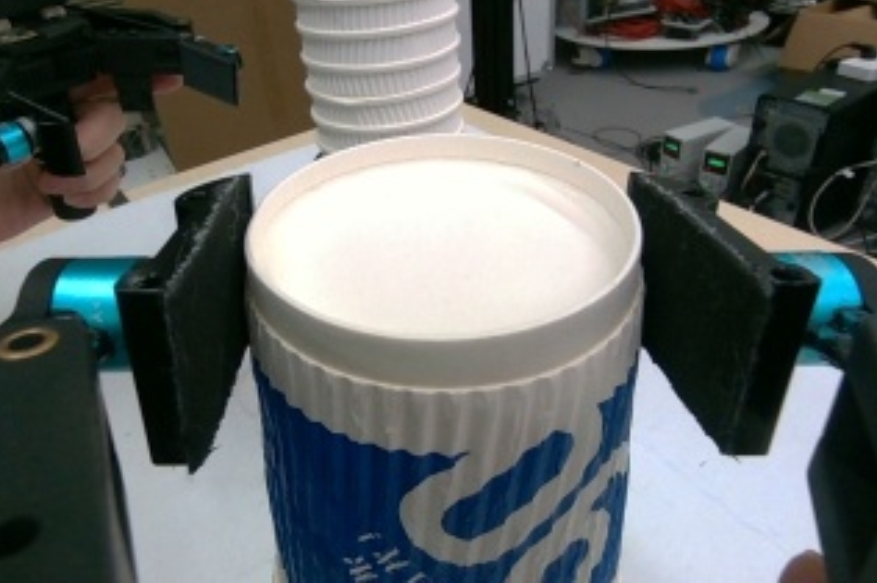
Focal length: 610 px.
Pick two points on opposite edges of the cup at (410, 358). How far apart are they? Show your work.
True size ≈ 5.6 cm
Edges: (253, 358), (636, 358)
Size in the image = 636 - 253 = 383 px
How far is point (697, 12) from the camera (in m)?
2.671
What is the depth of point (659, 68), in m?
2.782
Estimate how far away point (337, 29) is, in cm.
26.4
